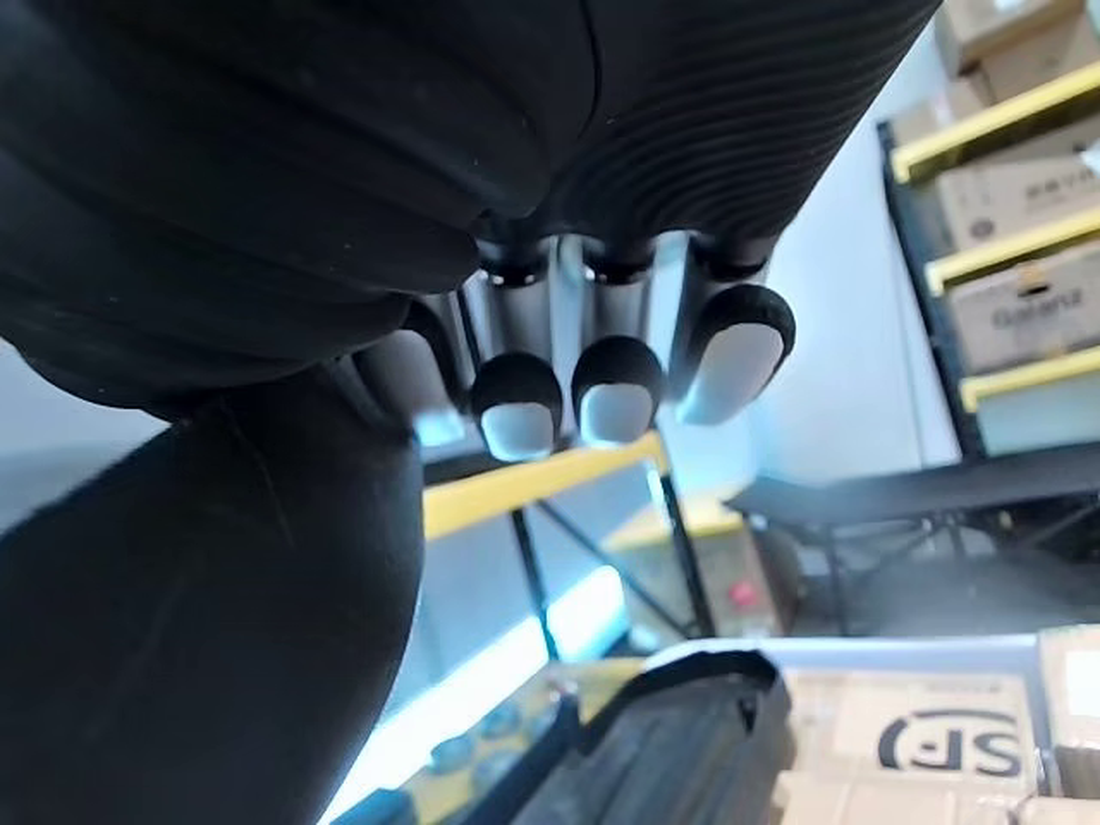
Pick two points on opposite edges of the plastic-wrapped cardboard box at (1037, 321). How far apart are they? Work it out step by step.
Physical size ≈ 19.1 cm
Endpoints: (1020, 265), (1048, 356)
Size in the image = √((1048 − 1020)² + (356 − 265)²) = 95 px
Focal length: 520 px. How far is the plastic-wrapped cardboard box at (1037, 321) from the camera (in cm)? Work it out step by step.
Depth = focal length × physical size / size in the image = 520 × 19.1 / 95 = 104.5 cm
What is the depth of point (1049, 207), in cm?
100.7
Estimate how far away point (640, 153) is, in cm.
7.2
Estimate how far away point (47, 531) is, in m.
0.073
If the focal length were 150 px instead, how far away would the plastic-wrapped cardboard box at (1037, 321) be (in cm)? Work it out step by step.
Depth = focal length × physical size / size in the image = 150 × 19.1 / 95 = 30.2 cm
